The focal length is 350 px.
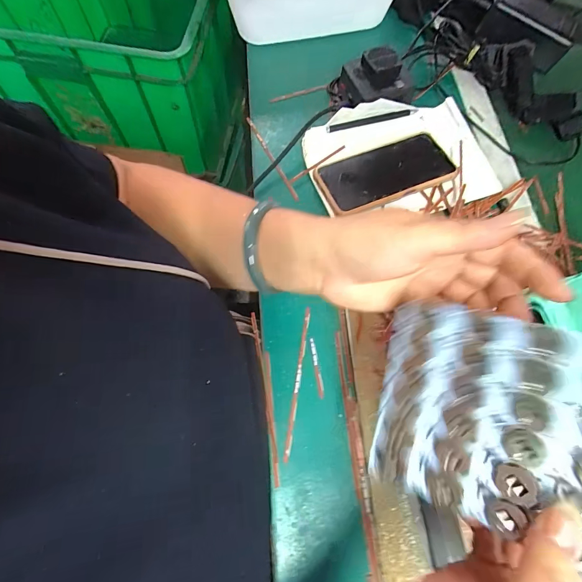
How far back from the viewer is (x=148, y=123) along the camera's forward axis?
0.707 m

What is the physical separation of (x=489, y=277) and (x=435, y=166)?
241 mm

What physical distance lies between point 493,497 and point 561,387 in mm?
66

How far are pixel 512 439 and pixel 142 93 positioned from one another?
0.746 metres

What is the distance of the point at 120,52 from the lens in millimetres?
564

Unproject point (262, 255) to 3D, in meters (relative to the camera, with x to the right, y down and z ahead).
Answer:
(-0.020, -0.026, 0.248)

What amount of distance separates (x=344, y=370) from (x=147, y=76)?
0.600 metres

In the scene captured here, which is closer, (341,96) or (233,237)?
(233,237)

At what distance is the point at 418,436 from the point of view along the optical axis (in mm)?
201

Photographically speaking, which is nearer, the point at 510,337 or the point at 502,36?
the point at 510,337

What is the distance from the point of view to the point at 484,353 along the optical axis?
0.622 ft

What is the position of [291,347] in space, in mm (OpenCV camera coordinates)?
(0, 57, 351)

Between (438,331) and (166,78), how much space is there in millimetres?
632

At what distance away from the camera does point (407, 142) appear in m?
0.430

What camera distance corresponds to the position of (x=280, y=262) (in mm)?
243

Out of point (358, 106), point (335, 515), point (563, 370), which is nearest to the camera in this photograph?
point (563, 370)

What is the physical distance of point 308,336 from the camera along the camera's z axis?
0.358 metres

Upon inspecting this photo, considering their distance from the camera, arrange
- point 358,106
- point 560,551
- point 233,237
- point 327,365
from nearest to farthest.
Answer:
point 560,551 < point 233,237 < point 327,365 < point 358,106

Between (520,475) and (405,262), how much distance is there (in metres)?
0.122

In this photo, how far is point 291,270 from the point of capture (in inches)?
9.55

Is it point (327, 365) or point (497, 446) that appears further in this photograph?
point (327, 365)

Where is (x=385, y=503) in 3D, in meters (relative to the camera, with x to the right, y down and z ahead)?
(0.079, 0.179, 0.292)

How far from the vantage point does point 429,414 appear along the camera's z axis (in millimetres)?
201
